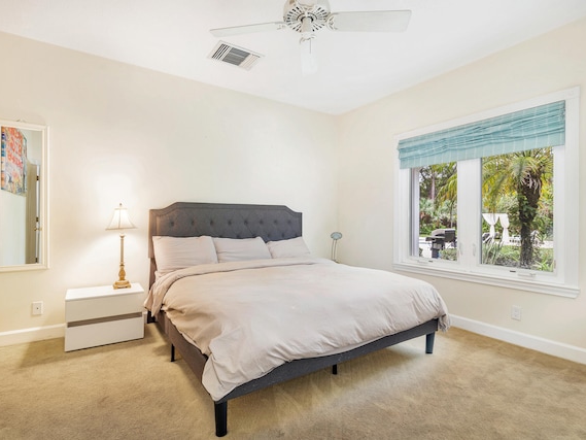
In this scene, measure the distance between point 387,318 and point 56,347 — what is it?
2678 mm

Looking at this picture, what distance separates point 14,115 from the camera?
106 inches

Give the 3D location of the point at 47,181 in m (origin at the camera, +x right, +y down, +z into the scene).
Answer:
(-2.19, -0.34, 2.79)

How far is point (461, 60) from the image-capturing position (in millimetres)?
3165

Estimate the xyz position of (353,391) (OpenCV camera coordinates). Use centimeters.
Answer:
(38, 109, 204)

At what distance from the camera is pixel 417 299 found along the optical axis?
2381mm

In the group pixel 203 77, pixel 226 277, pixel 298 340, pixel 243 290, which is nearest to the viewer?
pixel 298 340

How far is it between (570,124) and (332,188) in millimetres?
2702

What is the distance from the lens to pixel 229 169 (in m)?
3.83

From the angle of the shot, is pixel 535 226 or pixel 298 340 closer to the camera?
pixel 298 340

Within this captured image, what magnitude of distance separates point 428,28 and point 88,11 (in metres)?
2.68

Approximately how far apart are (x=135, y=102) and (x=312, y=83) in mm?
1930

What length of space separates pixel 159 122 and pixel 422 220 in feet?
10.4

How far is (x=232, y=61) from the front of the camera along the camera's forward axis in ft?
10.3

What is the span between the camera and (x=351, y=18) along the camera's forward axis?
1.97m

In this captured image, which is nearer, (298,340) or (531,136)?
(298,340)

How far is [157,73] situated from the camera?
3.35m

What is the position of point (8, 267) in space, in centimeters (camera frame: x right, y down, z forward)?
(-242, 40, 265)

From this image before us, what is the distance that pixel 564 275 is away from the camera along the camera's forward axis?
2626 millimetres

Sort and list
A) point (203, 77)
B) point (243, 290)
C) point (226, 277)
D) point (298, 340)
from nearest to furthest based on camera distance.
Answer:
point (298, 340) → point (243, 290) → point (226, 277) → point (203, 77)

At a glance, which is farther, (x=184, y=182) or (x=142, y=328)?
(x=184, y=182)

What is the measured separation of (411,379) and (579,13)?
9.87 feet

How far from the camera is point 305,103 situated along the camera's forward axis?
4.29 metres
